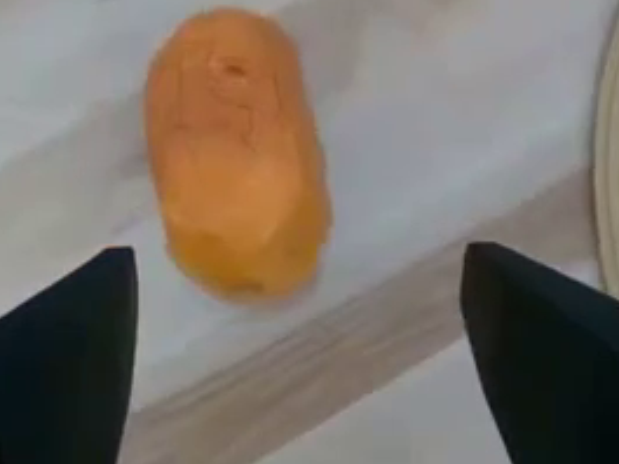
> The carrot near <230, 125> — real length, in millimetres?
86 millimetres
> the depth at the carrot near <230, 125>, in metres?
0.215 metres
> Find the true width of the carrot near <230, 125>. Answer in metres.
0.050 metres
